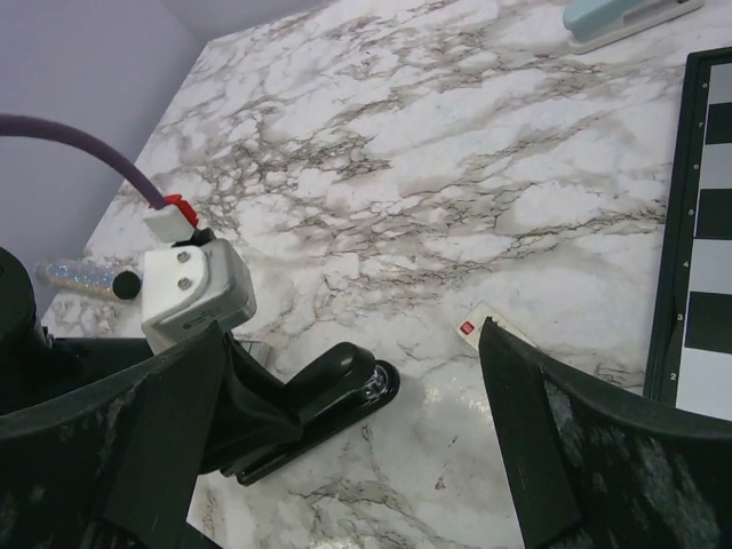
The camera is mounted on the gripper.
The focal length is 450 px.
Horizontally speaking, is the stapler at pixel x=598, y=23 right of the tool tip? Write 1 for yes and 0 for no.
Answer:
1
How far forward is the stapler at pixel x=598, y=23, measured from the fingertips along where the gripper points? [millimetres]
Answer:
331 millimeters more.
